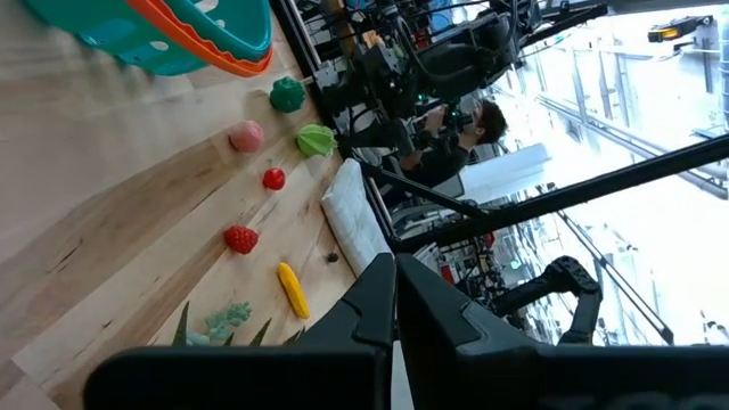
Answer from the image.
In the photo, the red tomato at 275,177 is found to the left of the gripper.
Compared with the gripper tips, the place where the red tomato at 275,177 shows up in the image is higher.
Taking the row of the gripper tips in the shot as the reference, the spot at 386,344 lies below it.
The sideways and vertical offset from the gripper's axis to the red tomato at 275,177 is 116mm left and 55mm down.
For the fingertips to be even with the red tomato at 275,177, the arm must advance 311mm.
